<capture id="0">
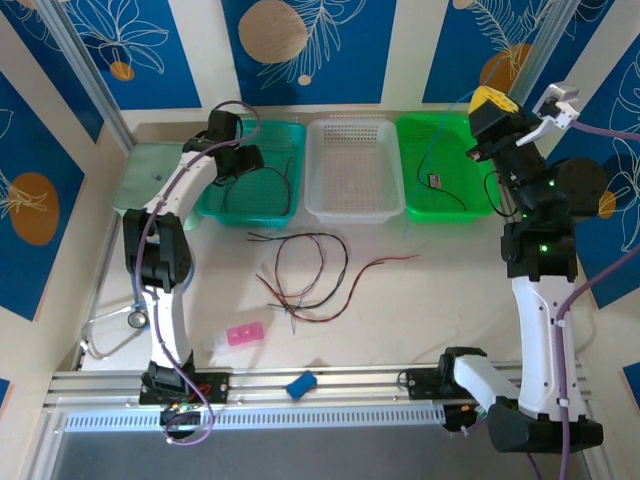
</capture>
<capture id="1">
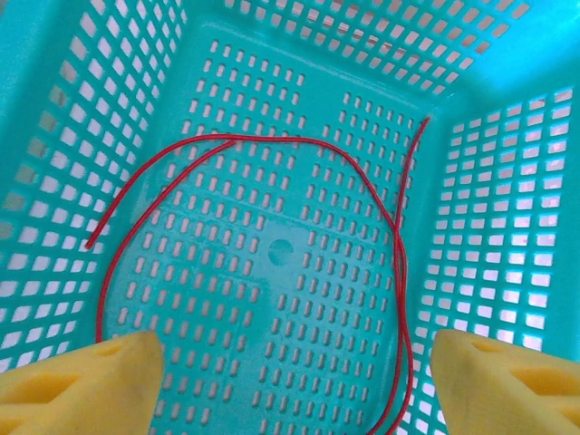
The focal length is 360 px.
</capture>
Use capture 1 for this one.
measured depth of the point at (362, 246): 24.7 cm.
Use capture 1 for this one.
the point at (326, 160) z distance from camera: 24.8 cm.
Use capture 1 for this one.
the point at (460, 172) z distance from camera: 24.6 cm.
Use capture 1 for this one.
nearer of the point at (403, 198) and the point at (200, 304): The point at (200, 304).
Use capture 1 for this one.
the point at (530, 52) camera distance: 21.1 cm.
